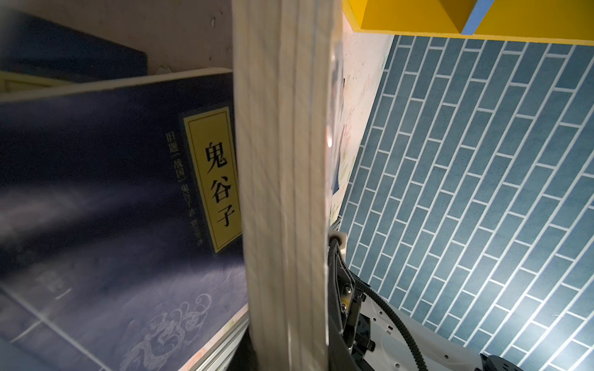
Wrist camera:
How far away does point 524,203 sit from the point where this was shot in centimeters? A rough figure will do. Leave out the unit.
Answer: 54
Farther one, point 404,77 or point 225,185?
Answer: point 404,77
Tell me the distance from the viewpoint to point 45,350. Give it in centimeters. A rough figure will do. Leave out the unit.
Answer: 9
